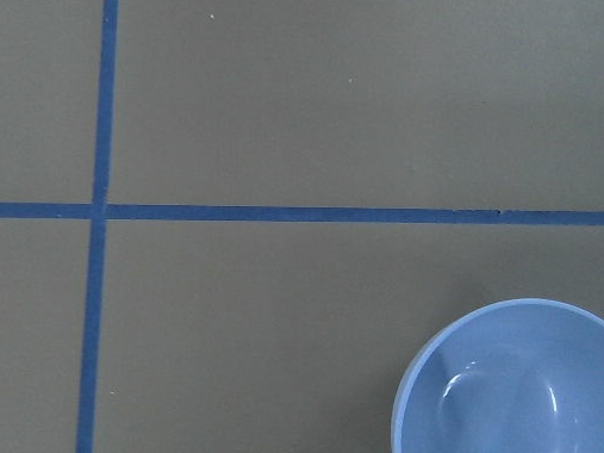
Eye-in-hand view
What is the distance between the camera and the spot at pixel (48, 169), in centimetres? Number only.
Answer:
35.3
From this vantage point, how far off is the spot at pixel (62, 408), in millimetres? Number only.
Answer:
333
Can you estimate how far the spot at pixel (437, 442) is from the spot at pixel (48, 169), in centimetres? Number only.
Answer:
30.1
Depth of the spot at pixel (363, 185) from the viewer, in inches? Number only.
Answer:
14.8
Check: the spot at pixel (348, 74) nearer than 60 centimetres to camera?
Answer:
yes
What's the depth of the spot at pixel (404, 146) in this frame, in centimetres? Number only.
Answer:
38.2
